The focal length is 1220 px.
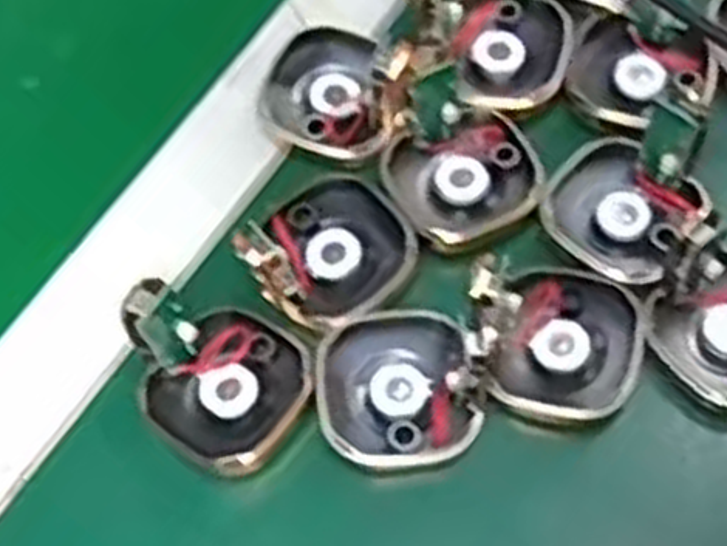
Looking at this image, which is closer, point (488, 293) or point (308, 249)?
point (488, 293)

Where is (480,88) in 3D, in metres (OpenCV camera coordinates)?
(0.046, -0.072, 0.474)

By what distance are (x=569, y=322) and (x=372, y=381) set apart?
2.82 inches

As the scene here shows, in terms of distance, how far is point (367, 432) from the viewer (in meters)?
0.41

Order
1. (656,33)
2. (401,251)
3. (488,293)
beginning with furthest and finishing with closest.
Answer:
(656,33), (401,251), (488,293)

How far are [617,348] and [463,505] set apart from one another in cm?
7.6

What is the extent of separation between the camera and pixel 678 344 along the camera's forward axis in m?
0.42

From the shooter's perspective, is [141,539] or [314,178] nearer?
[141,539]

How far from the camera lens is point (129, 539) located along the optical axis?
0.41 meters

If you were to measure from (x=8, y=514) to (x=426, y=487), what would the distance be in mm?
139

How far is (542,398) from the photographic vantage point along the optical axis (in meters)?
0.41

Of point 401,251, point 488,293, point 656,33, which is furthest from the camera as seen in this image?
point 656,33

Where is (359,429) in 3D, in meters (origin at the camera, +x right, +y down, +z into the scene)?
(-0.001, 0.053, 0.411)

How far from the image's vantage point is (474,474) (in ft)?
1.37

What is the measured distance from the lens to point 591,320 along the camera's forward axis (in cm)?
42.5

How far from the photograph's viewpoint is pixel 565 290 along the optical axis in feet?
1.40

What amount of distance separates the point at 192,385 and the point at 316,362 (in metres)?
0.04

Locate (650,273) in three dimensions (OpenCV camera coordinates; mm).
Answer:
(100, 0, 421)

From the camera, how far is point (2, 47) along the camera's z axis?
3.111 feet

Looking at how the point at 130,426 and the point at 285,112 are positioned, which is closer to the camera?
the point at 130,426

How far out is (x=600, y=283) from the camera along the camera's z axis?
16.71 inches

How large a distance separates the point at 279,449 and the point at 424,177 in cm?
11.5

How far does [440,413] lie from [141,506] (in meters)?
0.10
